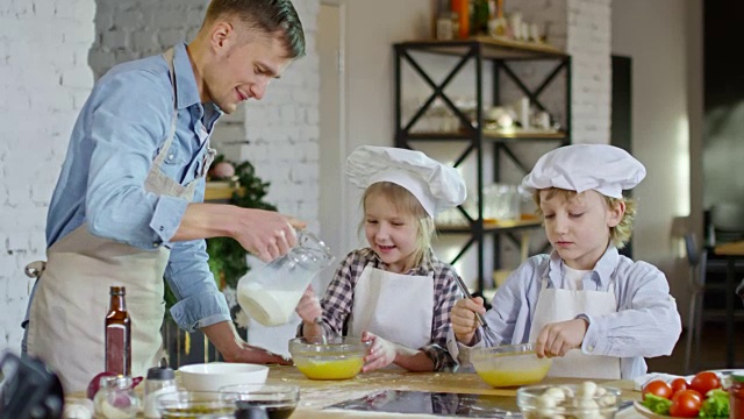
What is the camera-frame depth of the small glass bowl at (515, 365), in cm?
284.8
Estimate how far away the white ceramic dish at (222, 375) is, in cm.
252.0
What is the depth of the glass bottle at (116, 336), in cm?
253.9
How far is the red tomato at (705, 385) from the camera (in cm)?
237.5
